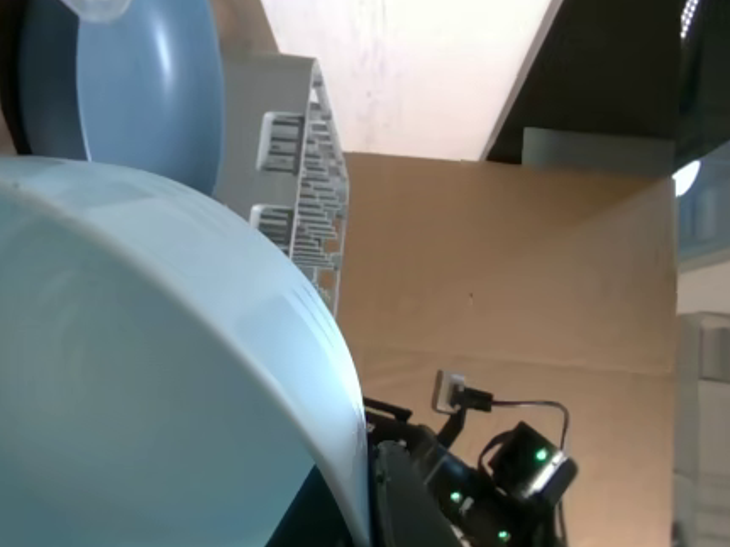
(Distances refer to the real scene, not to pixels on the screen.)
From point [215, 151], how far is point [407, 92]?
approx. 21.8 inches

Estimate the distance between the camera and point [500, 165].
approx. 46.1 inches

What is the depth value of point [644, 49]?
approx. 33.4 inches

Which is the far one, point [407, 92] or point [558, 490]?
point [407, 92]

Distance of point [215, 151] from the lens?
approx. 17.0 inches

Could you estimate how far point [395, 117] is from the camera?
approx. 39.7 inches

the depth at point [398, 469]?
approx. 3.0 inches

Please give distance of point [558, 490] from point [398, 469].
approx. 20.9 inches

